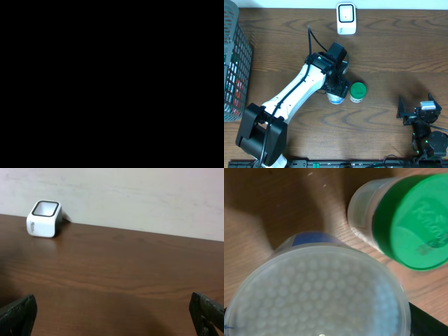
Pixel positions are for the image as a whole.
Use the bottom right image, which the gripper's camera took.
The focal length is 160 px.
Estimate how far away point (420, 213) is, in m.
0.101
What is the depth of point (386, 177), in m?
0.172
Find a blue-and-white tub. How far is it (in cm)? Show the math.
Position in the image: (317, 294)
Edges: (241, 284), (399, 284)
Apparent size = 399 − 241 = 158 px
Physical size ≈ 6.9 cm
Distance from the camera = focal length × physical size ÷ apparent size = 160 × 6.9 ÷ 158 = 7.0 cm
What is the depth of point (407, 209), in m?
0.099
